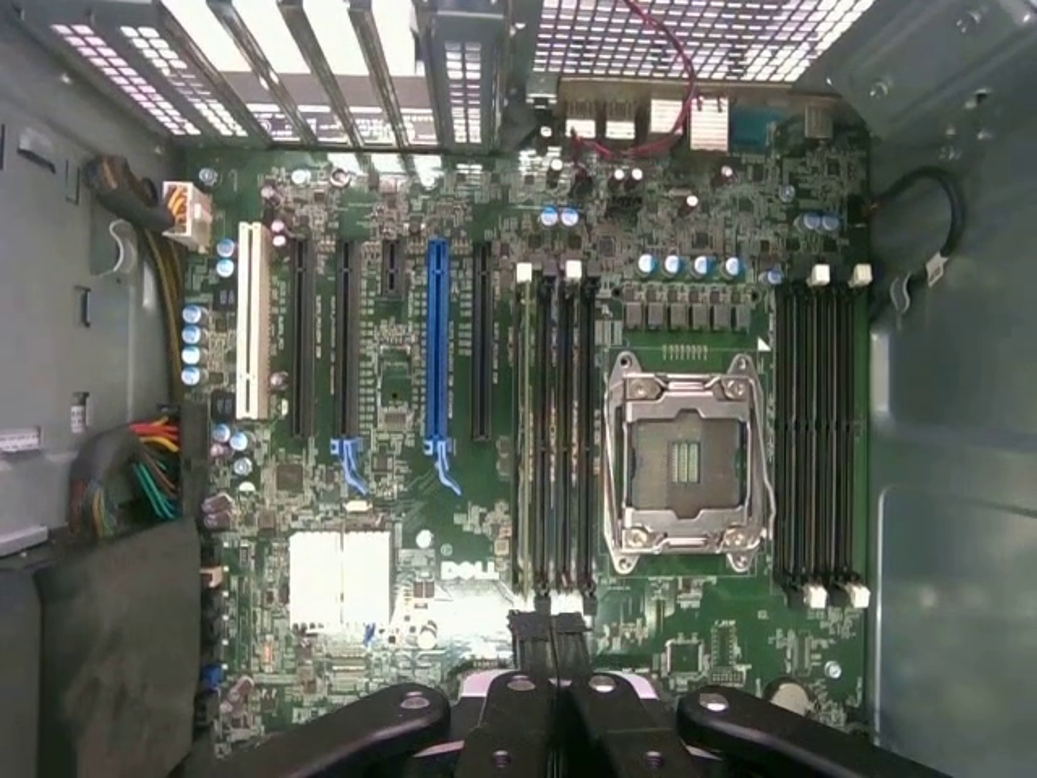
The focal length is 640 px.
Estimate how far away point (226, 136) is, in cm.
28.0
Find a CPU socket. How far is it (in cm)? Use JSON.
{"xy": [689, 490], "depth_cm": 30.0}
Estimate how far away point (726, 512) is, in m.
0.30
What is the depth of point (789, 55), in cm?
24.7
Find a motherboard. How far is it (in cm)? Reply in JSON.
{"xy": [538, 380], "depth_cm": 29.7}
